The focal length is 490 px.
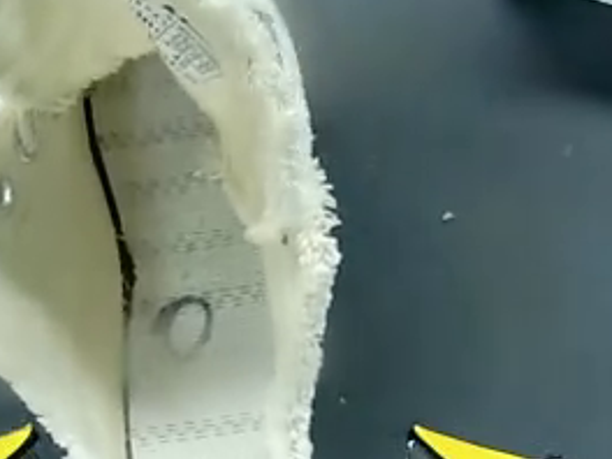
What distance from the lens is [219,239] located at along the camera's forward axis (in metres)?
0.188

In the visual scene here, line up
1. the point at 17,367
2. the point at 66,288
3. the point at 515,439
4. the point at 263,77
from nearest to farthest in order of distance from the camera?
the point at 263,77 < the point at 17,367 < the point at 66,288 < the point at 515,439

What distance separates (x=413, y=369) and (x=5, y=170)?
170 millimetres

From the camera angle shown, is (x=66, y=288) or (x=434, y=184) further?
(x=434, y=184)

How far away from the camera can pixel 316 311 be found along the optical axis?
4.13 inches

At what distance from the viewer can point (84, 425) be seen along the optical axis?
12.6 centimetres

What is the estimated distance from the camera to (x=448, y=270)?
210mm

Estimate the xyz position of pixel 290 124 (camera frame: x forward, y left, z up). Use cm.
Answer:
(8.6, 0.2, 1.9)

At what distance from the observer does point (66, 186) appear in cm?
14.4

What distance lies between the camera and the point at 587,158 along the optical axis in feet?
0.772

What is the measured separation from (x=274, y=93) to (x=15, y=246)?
0.277 ft

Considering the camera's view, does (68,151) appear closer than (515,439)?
Yes

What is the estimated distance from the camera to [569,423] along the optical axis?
0.204 metres

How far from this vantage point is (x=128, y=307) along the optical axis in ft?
0.580

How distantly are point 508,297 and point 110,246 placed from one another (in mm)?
173

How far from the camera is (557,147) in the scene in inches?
9.18

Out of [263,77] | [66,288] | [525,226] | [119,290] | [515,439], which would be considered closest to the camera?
[263,77]

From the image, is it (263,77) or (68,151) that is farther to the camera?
(68,151)

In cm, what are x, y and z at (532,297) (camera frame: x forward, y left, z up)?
(21.4, -10.8, -3.0)

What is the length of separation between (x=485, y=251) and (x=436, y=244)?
25 mm

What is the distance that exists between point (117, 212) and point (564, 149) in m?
0.222

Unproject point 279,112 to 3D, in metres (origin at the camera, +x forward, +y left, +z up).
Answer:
(0.085, 0.004, 0.021)
